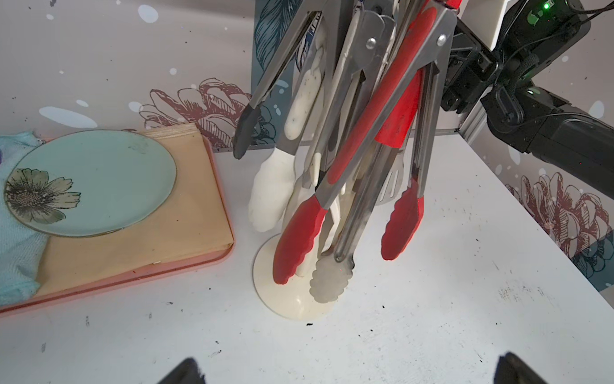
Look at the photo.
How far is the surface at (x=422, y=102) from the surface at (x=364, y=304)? 33.0 centimeters
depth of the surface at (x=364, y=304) 45.5 centimeters
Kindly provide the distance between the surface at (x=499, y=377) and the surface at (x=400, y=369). 37.4 centimeters
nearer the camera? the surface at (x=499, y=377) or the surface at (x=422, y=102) The surface at (x=499, y=377)
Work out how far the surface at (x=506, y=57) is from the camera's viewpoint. 33.1 centimeters
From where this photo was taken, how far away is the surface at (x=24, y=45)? 44.3 centimeters
